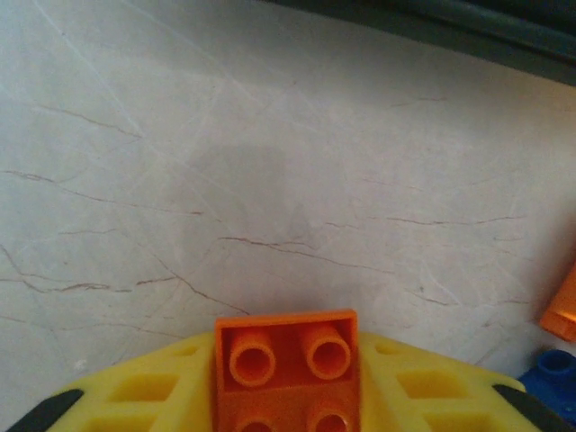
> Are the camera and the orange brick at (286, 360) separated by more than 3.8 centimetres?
yes
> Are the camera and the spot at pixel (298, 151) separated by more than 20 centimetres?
no
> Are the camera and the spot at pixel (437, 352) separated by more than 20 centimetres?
no
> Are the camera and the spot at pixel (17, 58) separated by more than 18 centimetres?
no
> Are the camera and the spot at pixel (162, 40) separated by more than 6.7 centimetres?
yes
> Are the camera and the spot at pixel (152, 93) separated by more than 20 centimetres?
no
